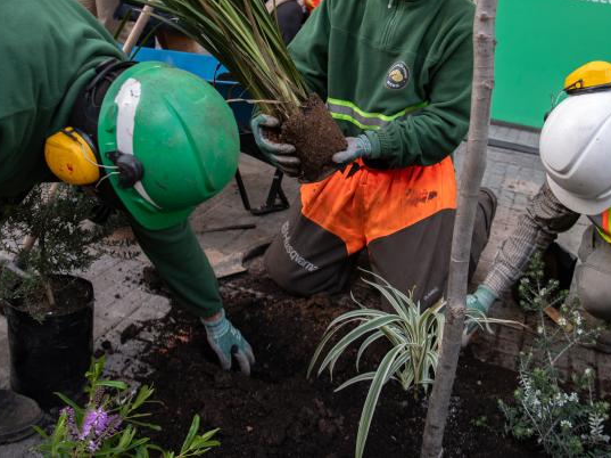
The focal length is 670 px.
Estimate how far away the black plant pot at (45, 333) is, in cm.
199.8
